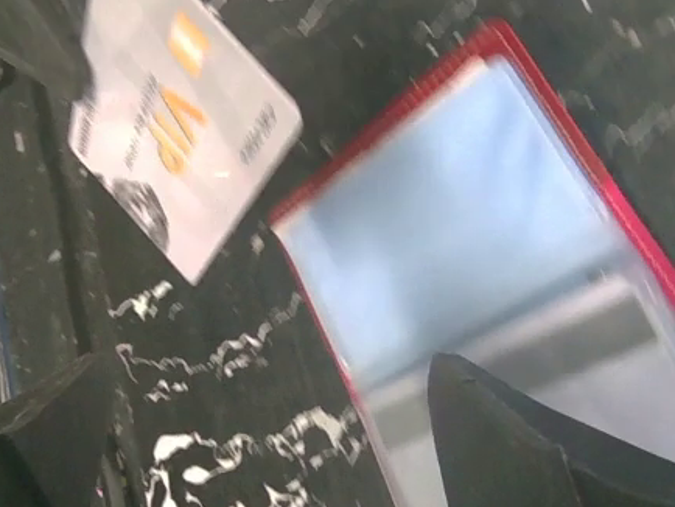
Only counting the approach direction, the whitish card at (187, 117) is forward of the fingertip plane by 3.9 centimetres.
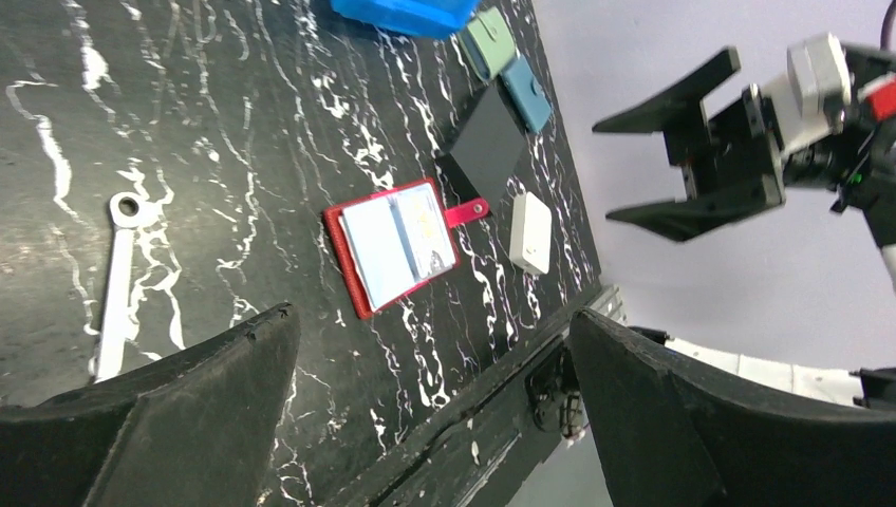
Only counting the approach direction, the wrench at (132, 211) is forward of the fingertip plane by 12.5 centimetres.
